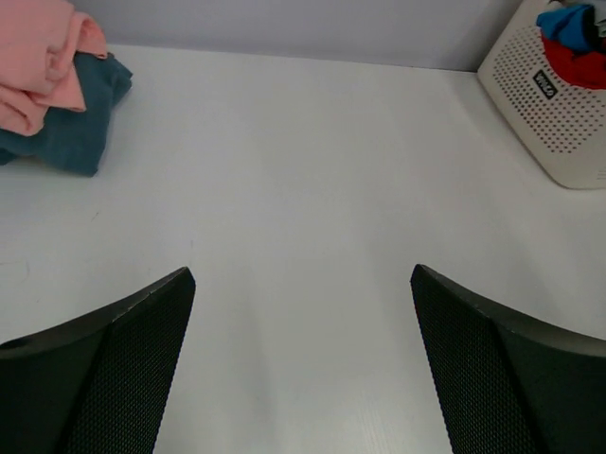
farther object (pixel (x=505, y=421) | pixel (x=345, y=360)) = Pixel (x=345, y=360)
pixel (x=133, y=258) observed depth = 41.5 cm
less depth (pixel (x=196, y=246) vs pixel (x=349, y=120)) = Pixel (x=196, y=246)
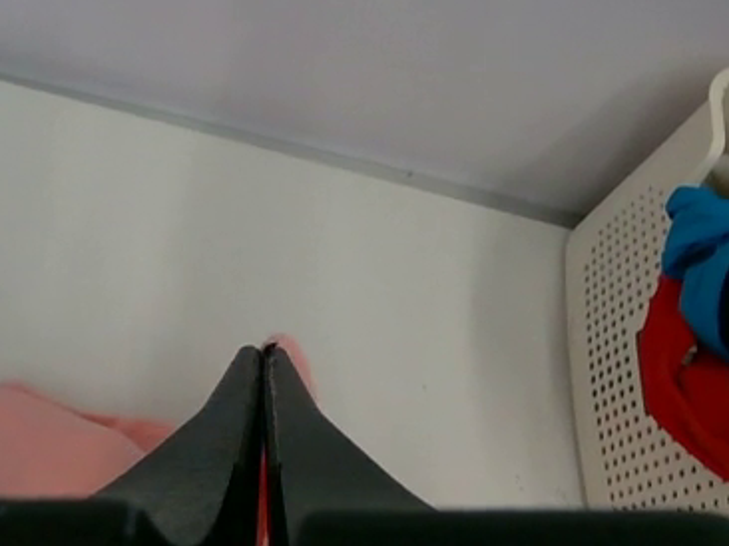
pixel (x=564, y=194) observed depth = 69.7 cm
